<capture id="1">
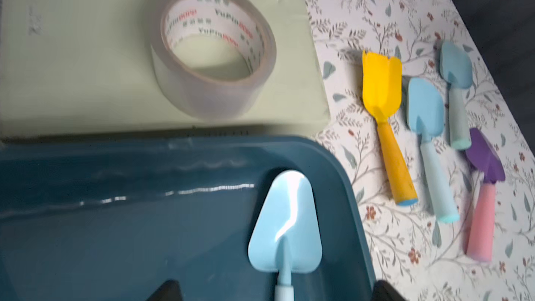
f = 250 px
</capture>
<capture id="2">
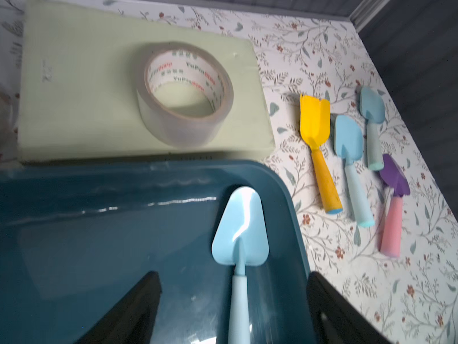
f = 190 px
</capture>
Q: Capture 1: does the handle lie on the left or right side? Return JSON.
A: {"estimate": "right"}
